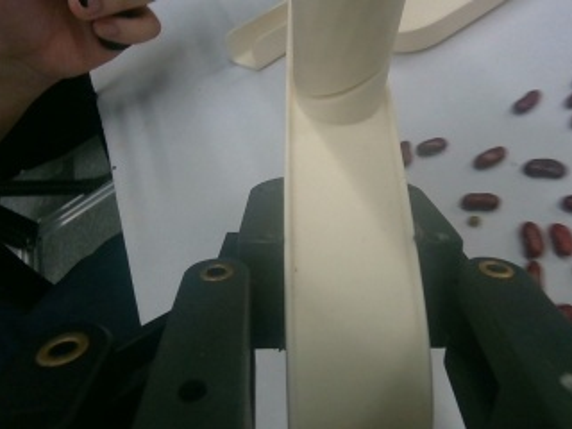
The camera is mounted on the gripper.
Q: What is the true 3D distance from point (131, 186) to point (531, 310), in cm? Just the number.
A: 26.8
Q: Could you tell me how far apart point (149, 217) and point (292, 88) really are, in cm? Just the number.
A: 19.1
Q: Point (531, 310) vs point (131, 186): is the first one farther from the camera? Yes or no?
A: No
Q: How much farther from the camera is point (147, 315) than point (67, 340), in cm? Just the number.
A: 16.2
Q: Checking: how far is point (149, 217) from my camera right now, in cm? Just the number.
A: 25.9
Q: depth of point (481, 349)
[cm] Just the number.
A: 6.5
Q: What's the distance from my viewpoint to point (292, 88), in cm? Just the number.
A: 9.5
